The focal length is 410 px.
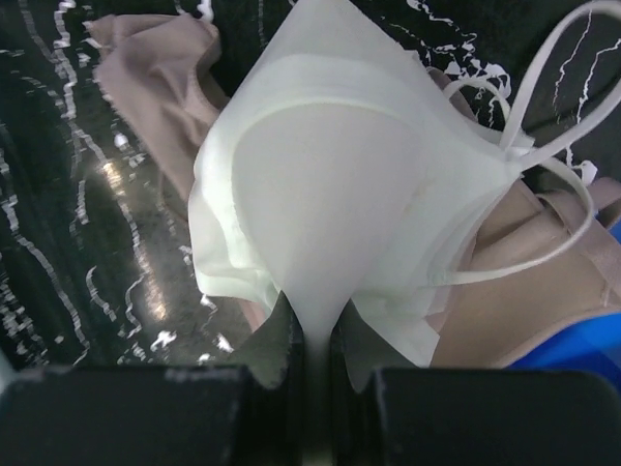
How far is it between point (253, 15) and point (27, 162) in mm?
156

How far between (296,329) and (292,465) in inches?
1.51

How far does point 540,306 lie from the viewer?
0.177 meters

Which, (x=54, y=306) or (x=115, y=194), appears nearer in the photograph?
(x=115, y=194)

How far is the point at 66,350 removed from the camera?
0.962 feet

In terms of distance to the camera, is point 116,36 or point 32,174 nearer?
point 116,36

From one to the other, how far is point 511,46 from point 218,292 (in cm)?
16.7

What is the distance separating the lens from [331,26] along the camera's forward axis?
11.5 cm

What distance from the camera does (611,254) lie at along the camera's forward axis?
15.6 centimetres

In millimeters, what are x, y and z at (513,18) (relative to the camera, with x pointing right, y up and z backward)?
(86, 91, -170)

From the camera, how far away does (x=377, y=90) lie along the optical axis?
0.391ft

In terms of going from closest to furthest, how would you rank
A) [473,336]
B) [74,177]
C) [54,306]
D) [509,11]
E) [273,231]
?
[273,231] < [509,11] < [473,336] < [74,177] < [54,306]

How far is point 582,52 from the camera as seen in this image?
170mm

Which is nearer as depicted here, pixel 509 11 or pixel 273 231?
pixel 273 231

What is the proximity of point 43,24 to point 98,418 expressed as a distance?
0.775ft

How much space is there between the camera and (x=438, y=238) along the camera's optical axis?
13.9 cm

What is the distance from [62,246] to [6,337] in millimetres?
102

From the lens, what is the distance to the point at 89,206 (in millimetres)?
241

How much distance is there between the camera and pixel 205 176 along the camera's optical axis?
0.145 meters

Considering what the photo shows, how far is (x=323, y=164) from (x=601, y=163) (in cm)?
15.4

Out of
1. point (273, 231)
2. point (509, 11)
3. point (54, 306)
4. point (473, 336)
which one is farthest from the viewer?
point (54, 306)

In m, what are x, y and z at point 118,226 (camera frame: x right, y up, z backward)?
(-0.114, 0.004, -0.243)

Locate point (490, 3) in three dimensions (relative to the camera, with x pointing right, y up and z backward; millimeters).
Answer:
(76, 97, -169)
